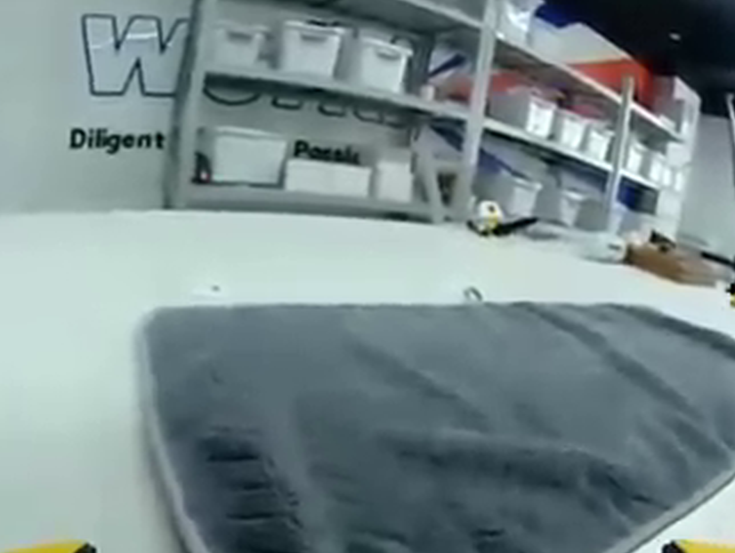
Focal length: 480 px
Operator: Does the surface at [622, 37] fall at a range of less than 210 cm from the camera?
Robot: no
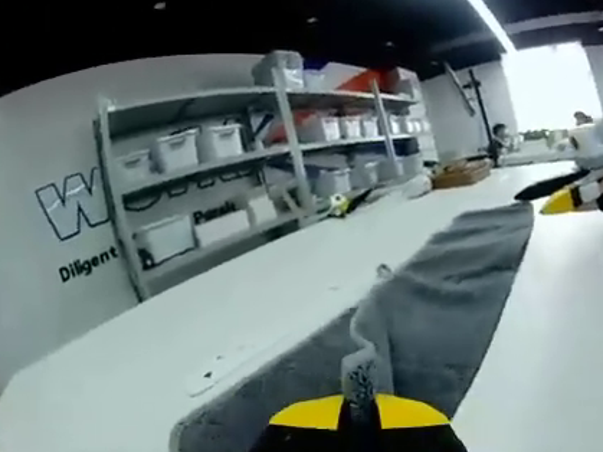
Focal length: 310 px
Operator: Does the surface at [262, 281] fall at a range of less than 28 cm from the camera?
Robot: no
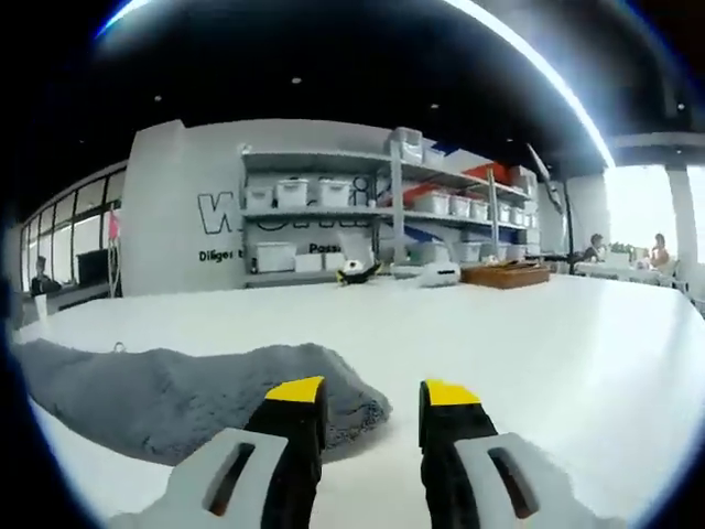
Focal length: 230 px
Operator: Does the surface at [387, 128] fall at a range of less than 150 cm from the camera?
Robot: no
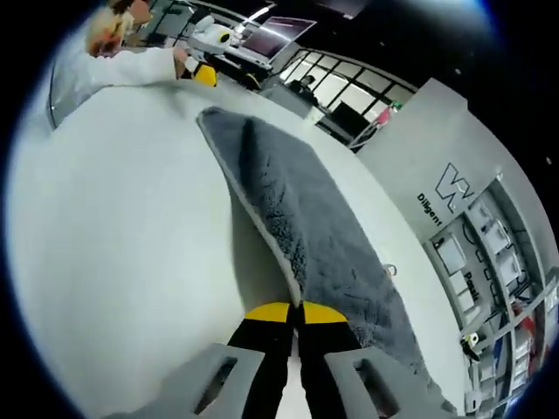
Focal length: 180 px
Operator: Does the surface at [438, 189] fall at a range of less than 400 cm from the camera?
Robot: yes
